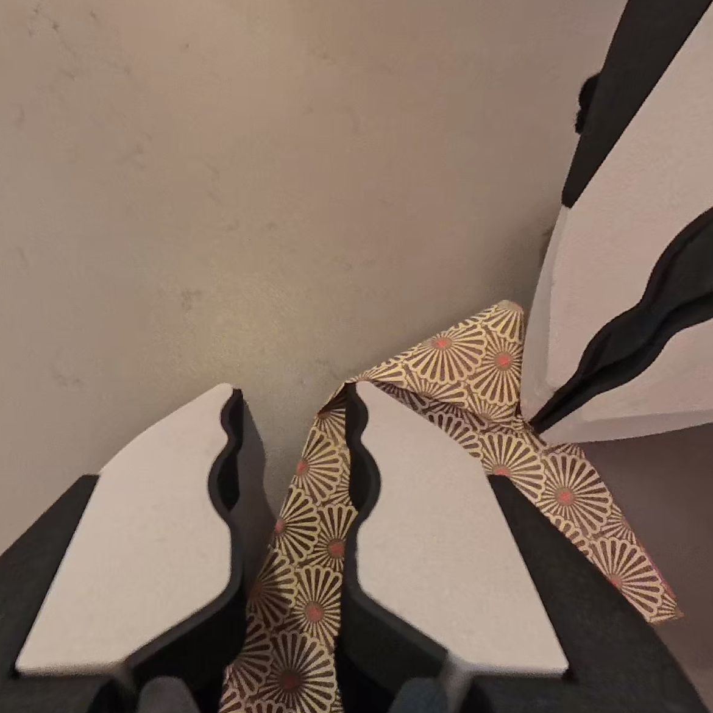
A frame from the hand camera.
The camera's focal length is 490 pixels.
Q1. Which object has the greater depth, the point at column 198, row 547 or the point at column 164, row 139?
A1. point at column 164, row 139

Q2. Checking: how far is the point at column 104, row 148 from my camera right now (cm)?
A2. 17

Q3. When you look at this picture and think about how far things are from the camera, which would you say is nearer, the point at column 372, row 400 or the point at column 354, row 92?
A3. point at column 372, row 400

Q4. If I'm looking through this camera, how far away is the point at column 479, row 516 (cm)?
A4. 8

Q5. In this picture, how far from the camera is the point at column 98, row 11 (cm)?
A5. 19

